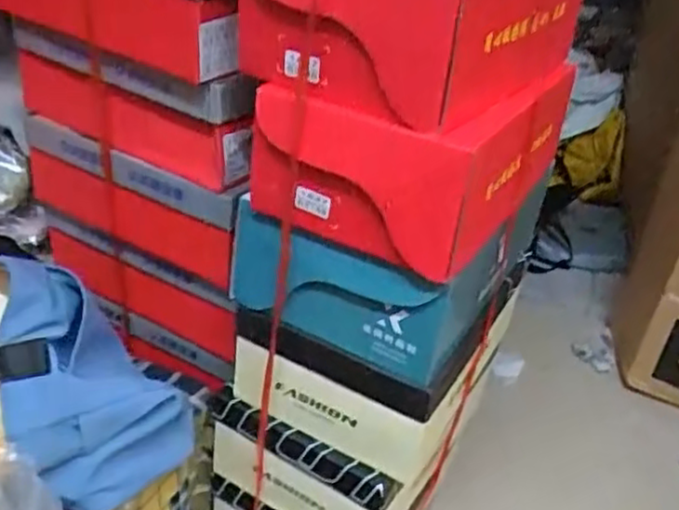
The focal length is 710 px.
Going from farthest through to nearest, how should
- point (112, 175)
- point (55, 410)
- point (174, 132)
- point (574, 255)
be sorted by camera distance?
point (574, 255) > point (112, 175) > point (174, 132) > point (55, 410)

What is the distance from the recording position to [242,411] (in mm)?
746

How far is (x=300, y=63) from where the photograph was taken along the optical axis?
53.9cm

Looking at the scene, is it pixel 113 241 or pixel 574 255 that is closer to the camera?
pixel 113 241

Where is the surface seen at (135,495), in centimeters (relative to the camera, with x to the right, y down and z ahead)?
(-19.2, 22.6, 67.1)

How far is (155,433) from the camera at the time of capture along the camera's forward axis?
0.66 metres

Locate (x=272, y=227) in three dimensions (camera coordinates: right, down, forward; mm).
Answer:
(-58, -24, 626)

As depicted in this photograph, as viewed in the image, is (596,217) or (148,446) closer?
(148,446)

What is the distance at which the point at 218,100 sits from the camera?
2.112ft

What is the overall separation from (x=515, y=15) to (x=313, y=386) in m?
0.38

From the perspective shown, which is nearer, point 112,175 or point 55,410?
point 55,410

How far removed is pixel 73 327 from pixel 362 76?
0.35m

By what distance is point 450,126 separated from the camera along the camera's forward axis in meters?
0.52

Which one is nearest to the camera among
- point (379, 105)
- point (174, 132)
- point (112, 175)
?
point (379, 105)

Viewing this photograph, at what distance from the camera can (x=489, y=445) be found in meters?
1.51

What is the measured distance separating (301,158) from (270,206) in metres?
0.07

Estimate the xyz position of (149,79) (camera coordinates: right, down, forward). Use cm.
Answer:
(-18.1, -16.6, 67.8)

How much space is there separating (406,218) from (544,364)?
1.08 meters

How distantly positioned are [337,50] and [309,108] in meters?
0.05

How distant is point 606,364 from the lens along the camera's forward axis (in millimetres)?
1423

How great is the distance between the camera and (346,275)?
606 mm

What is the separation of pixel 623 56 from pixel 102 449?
170.2cm

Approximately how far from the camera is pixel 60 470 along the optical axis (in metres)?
0.62
